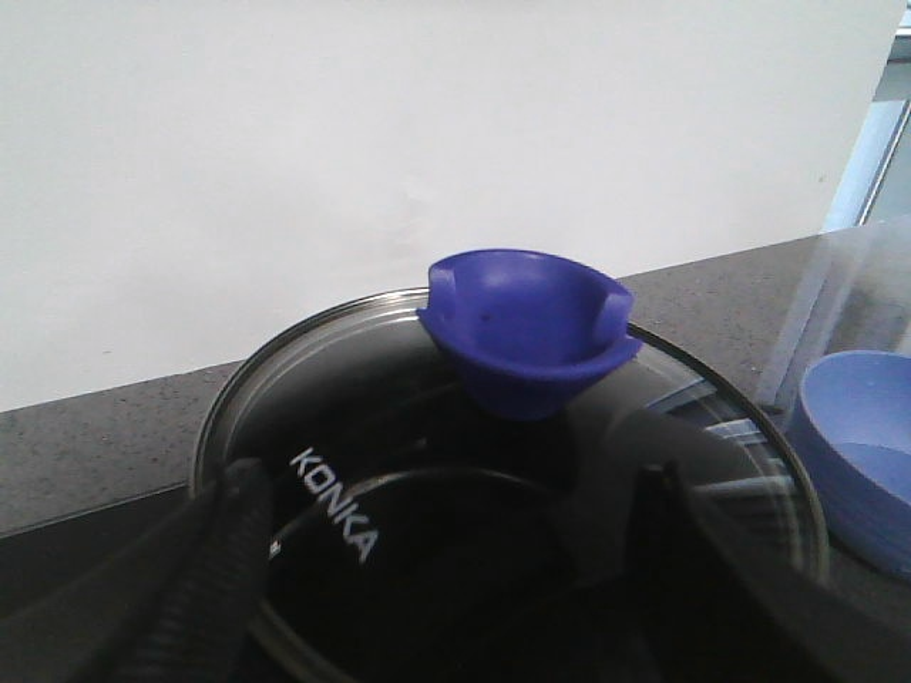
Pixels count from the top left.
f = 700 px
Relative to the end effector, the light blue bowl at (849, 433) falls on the right.
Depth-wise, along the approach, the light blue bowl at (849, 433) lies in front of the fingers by 0.26 m.
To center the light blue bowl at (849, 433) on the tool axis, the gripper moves 0.23 m to the right and 0.14 m down.
